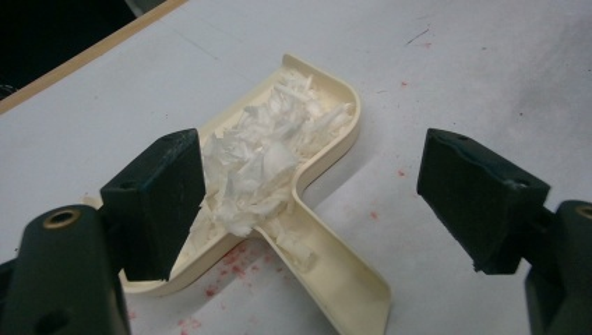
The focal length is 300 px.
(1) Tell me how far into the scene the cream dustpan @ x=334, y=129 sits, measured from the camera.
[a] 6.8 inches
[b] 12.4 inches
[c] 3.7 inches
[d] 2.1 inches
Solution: a
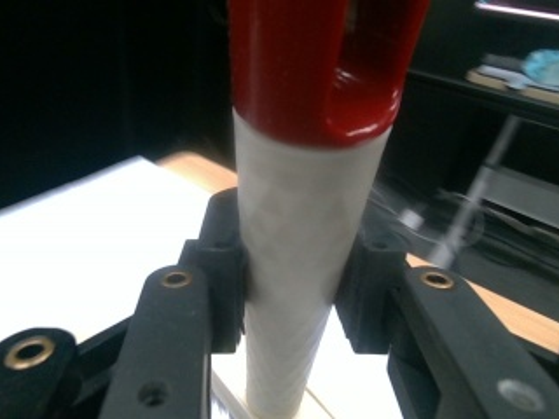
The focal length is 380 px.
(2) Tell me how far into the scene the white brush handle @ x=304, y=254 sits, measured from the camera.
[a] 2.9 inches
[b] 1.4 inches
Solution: a
